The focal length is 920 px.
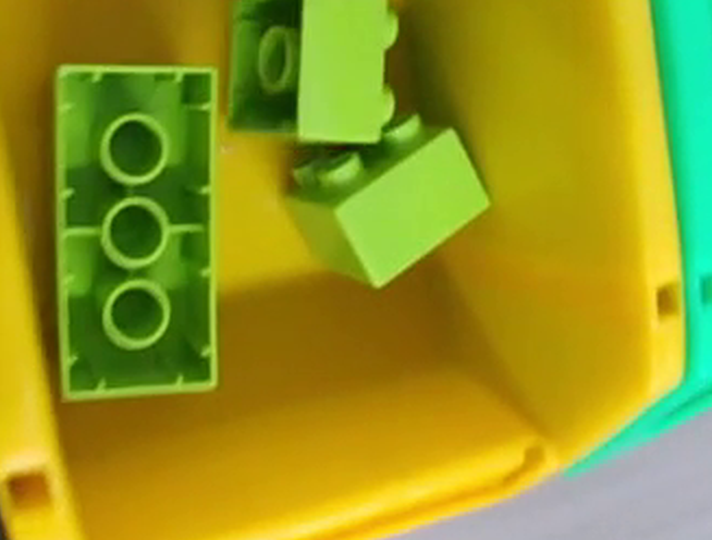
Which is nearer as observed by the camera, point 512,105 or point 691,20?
point 691,20

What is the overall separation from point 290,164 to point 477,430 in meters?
0.072

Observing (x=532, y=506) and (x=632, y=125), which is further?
(x=532, y=506)

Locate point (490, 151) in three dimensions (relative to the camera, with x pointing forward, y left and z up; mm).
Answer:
(189, -28, 24)

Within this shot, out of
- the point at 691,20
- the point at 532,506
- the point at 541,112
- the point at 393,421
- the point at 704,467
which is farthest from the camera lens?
the point at 704,467

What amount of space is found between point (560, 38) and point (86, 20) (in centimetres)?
9.6

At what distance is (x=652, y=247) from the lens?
0.511 feet

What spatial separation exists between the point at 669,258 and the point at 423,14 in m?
0.079

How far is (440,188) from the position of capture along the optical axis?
0.184m

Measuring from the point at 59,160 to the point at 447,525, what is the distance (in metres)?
0.150

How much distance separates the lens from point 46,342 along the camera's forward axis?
169mm

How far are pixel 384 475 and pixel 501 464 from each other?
26mm

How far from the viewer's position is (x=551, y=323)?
0.184 m

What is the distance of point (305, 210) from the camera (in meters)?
0.189

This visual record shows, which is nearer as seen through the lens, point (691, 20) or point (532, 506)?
point (691, 20)

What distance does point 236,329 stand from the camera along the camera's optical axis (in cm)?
20.5

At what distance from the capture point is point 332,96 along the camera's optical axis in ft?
0.557

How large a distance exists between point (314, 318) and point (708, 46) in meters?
0.107

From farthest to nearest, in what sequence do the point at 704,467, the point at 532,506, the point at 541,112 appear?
the point at 704,467, the point at 532,506, the point at 541,112

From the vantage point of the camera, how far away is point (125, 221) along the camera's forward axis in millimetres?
168

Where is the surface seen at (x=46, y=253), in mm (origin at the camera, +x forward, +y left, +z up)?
(177, 62, 3)

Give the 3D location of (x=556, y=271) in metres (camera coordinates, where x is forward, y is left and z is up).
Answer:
(0.179, -0.040, 0.000)

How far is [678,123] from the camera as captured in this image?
6.00 inches
